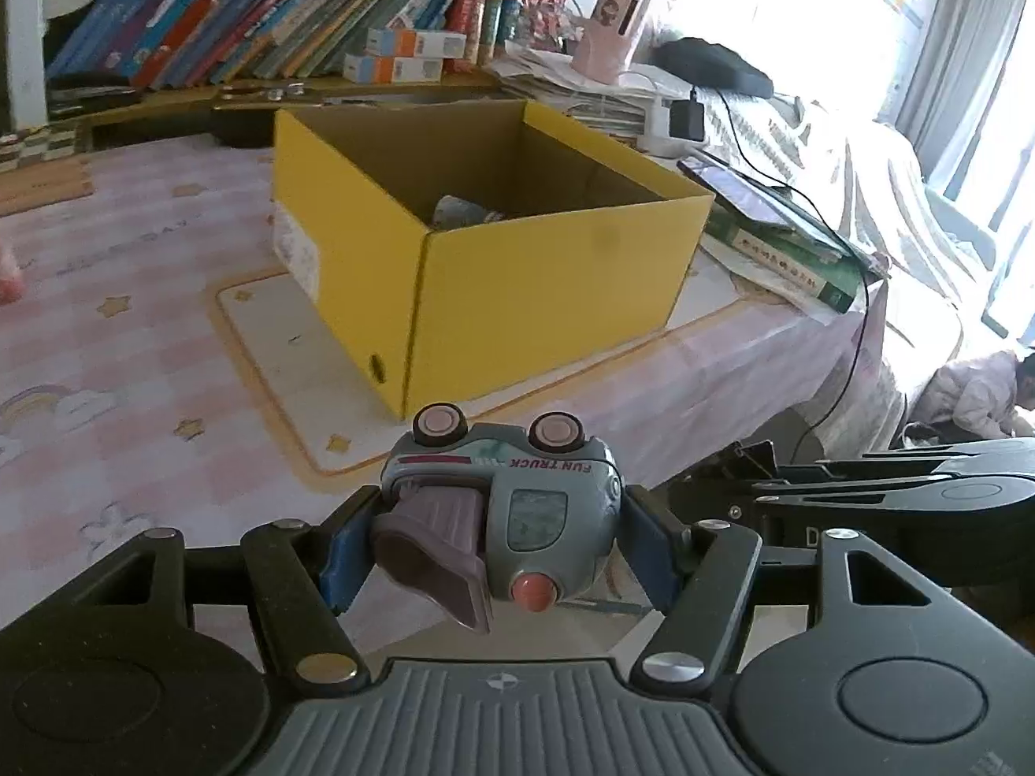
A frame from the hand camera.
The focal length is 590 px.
Q: How far from the camera would you say the yellow cardboard box at (584, 269) is?
[A] 15.4 cm
[B] 33.7 cm
[C] 7.1 cm
[D] 3.2 cm
A: B
Q: To pick up the yellow cardboard box at (584, 269), how wide is it across?
[A] 29.4 cm
[B] 14.8 cm
A: A
